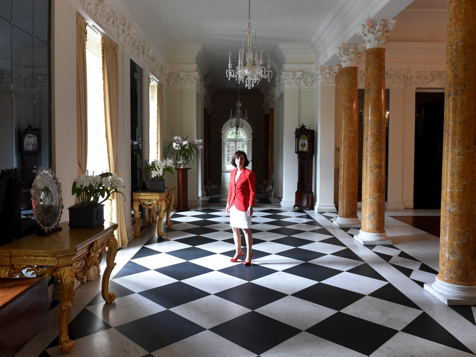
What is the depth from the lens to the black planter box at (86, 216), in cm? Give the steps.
Edges: (69, 217), (103, 216)
Physical size parallel to the image plane ≈ 34.8 cm
Size in pixels = √((103 - 69)² + (217 - 216)²) = 34 px
Focal length ≈ 370 px
Depth = focal length × physical size / size in pixels = 370 × 34.8 / 34 = 378.7 cm
